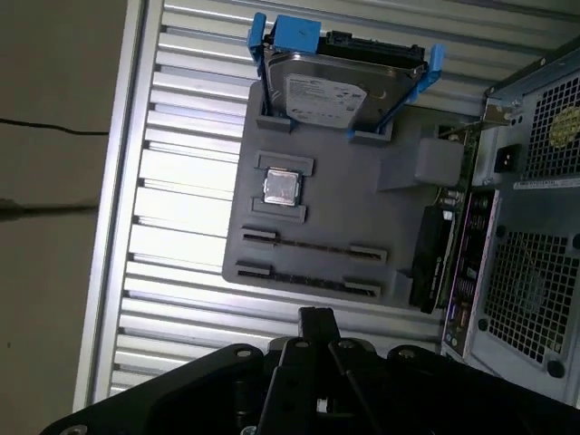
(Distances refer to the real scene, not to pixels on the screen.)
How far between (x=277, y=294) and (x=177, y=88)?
237 millimetres

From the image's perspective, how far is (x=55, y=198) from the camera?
1149 millimetres

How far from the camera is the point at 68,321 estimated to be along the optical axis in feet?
3.877

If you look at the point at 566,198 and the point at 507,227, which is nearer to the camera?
the point at 566,198

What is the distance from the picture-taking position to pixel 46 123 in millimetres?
1147

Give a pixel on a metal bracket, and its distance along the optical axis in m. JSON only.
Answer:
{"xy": [495, 112], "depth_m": 0.244}

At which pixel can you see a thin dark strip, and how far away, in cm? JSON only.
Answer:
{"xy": [313, 280], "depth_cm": 36.2}

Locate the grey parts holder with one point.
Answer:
(399, 195)

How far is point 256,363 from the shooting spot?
0.107m

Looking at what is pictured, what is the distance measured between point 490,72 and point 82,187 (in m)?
1.178

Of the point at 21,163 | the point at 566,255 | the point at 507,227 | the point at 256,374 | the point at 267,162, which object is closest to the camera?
the point at 256,374

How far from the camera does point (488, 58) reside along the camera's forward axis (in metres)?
0.366

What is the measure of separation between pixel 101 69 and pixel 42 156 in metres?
0.339

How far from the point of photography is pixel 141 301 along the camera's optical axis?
0.374 metres

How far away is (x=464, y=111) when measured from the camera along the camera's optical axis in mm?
368

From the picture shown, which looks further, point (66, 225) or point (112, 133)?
point (66, 225)

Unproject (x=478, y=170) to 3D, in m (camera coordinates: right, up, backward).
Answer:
(0.195, 0.053, -0.369)

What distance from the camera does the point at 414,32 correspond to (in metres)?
0.364

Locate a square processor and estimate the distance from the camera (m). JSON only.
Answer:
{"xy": [282, 189], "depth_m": 0.351}

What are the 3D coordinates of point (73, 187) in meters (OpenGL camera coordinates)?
(-0.702, 0.112, -1.149)

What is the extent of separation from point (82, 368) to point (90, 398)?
0.035m
